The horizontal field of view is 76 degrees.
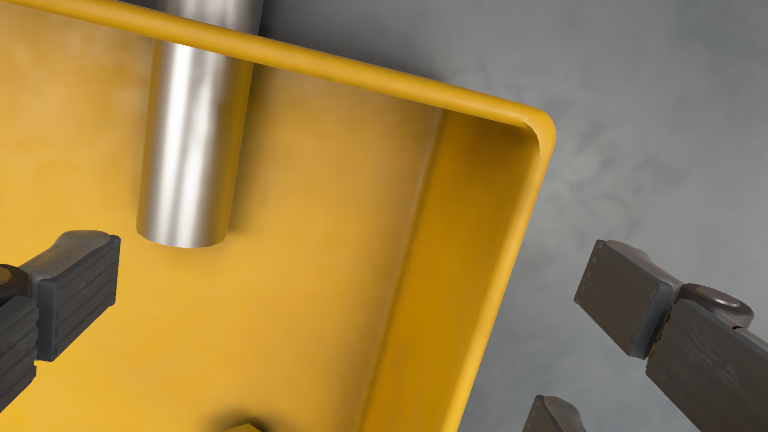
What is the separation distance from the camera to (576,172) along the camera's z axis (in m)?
0.38

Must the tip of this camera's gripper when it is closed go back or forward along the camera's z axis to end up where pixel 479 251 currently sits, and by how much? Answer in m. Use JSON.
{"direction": "forward", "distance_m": 0.073}

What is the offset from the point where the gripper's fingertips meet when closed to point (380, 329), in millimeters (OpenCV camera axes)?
(7, 63, 251)

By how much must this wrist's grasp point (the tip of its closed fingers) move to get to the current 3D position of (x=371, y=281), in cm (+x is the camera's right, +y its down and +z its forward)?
(0.0, 2.3, 23.9)

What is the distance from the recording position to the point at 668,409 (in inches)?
17.76

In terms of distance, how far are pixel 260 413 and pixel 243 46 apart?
0.34 metres

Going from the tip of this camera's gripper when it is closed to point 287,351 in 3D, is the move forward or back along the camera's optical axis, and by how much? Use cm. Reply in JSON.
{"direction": "forward", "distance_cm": 25.3}

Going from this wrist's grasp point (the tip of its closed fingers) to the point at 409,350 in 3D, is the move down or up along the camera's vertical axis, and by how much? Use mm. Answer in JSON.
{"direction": "down", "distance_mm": 56}

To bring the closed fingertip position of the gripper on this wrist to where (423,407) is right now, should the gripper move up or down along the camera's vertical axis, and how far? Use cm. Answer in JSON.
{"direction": "down", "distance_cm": 7.0}

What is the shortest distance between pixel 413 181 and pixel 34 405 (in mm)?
352

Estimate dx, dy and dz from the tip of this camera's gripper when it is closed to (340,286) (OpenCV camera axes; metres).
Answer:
(-0.024, 0.027, 0.238)

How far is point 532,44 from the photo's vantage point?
0.34 m

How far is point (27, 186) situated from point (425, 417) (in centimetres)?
31.0

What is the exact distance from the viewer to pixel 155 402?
0.40m

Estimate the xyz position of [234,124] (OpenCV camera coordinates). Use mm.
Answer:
(-96, -59, 316)

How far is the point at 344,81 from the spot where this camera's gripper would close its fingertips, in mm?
79

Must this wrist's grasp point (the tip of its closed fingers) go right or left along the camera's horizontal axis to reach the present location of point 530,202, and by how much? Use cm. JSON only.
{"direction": "right", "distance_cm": 6.6}

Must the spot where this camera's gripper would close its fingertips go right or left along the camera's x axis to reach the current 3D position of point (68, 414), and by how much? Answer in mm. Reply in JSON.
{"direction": "left", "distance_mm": 246}

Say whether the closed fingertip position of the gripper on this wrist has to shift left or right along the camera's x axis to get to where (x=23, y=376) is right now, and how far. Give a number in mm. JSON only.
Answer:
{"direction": "left", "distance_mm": 62}

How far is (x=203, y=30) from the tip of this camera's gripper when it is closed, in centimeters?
10.3
